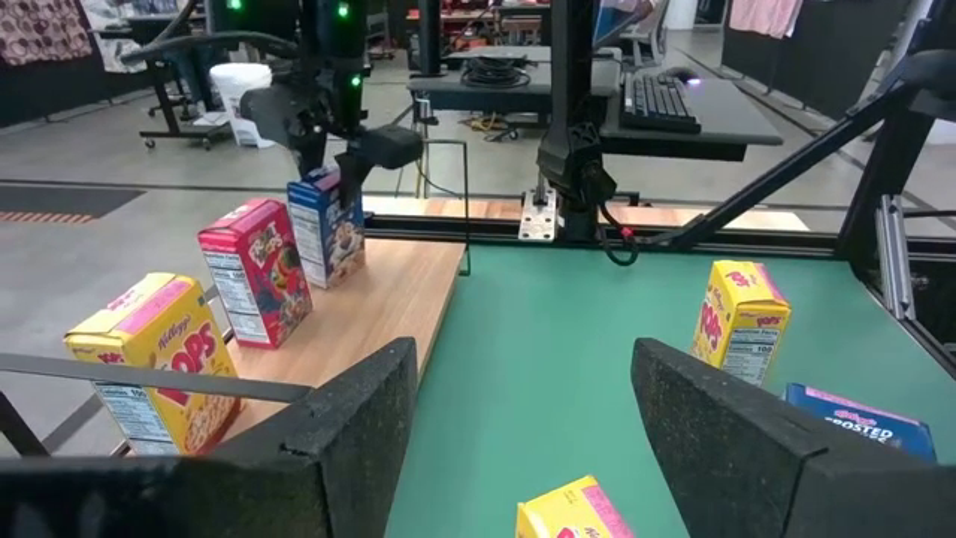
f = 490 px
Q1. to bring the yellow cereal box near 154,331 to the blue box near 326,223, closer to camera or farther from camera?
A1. farther

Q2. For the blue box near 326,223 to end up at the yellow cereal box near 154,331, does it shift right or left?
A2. left

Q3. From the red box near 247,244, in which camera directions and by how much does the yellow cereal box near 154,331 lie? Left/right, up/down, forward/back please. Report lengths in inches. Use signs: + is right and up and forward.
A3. [-0.2, -2.4, -4.2]

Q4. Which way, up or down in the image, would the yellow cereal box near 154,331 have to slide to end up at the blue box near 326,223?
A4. up

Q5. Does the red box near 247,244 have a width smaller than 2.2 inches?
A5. no

